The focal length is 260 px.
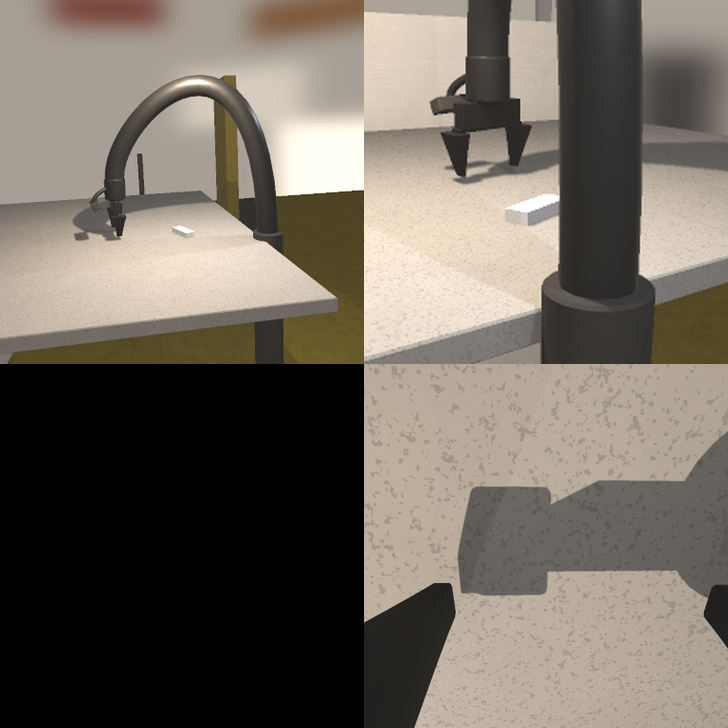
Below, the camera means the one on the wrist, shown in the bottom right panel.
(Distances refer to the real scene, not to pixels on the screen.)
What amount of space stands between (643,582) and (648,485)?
0.044 meters

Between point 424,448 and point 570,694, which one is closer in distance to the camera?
point 424,448

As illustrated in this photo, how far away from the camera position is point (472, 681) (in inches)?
5.42

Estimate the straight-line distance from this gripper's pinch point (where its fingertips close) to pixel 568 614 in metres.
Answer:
0.023

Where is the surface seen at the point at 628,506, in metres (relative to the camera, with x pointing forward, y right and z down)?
(0.107, 0.034, -0.016)

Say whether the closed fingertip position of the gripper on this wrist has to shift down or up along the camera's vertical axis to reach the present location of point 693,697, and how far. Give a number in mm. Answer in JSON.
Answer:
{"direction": "down", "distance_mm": 65}

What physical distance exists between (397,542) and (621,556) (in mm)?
95

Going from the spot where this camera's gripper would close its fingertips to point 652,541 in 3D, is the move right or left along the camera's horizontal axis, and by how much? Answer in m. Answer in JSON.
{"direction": "right", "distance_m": 0.031}

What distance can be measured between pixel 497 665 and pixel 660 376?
0.472ft

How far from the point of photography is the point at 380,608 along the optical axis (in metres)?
0.119

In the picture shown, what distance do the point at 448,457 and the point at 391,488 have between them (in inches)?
1.01

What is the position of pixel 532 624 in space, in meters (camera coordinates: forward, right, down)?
(0.126, -0.006, 0.038)

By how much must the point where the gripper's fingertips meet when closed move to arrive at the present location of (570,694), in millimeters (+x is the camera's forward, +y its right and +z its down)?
(39, -1, 61)

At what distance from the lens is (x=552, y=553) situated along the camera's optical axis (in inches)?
4.44

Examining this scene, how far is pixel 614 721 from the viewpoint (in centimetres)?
15.5

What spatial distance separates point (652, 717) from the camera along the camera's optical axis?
0.510 feet

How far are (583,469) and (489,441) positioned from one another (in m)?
0.037

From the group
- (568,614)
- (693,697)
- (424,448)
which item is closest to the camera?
(424,448)

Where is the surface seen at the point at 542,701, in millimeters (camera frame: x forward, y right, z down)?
(146, -2, 87)

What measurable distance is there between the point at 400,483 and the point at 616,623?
4.45 inches

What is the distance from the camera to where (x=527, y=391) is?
0.090 m

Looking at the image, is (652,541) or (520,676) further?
(520,676)

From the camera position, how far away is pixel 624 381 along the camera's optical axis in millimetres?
90

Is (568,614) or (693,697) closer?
(568,614)

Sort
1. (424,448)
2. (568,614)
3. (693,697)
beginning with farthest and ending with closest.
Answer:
1. (693,697)
2. (568,614)
3. (424,448)

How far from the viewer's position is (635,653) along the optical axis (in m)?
0.136

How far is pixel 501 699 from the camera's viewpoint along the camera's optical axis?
0.471 ft
